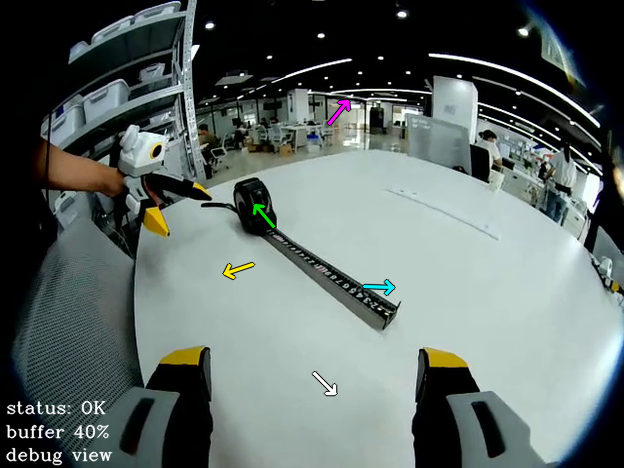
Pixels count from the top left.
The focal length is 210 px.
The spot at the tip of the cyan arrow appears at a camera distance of 226 millimetres.
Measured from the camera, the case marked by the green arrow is 308 millimetres away.
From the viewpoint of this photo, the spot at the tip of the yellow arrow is 259 millimetres away.
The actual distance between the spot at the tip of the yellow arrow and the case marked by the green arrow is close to 116 millimetres.
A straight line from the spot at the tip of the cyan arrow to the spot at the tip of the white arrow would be 136 millimetres long.
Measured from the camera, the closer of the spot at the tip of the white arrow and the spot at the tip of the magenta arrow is the spot at the tip of the white arrow.
